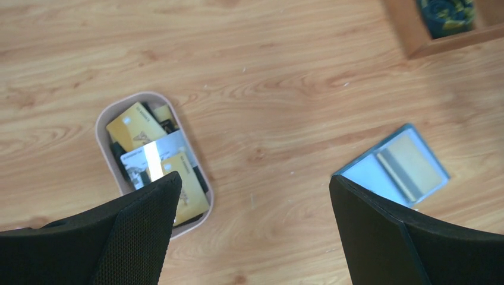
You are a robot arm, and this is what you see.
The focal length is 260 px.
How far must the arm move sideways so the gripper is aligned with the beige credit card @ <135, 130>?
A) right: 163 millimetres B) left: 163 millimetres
B) left: 163 millimetres
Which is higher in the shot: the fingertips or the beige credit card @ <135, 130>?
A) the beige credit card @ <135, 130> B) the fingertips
A) the beige credit card @ <135, 130>
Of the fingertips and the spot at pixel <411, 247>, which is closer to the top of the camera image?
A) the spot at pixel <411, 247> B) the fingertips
B) the fingertips
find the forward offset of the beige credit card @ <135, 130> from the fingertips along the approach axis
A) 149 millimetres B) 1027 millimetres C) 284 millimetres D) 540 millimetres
A) 149 millimetres
